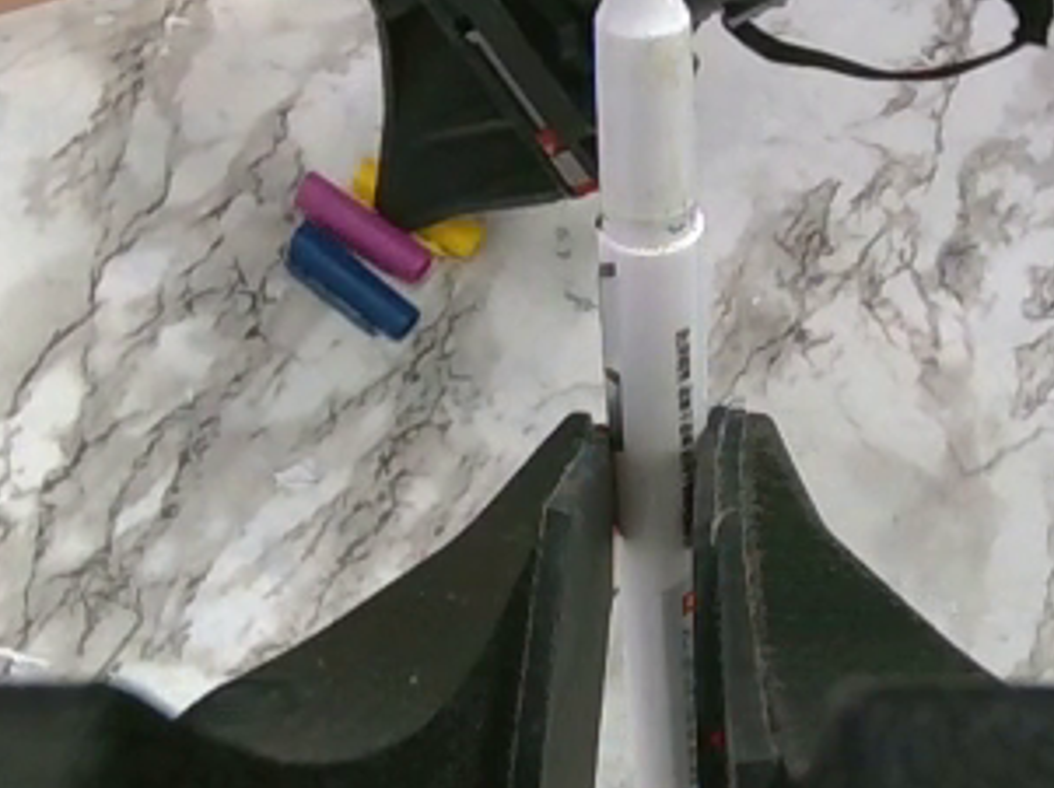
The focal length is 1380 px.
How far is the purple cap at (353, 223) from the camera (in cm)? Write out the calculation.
Actual span: about 4.3 cm
Endpoints: (298, 187), (426, 272)
Apparent span = sqrt((426 - 298)^2 + (272 - 187)^2) = 154 px
Depth = focal length * actual span / apparent span = 1380 * 4.3 / 154 = 38.5 cm
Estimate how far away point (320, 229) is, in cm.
38.3
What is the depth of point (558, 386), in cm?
39.5
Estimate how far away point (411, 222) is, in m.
0.391
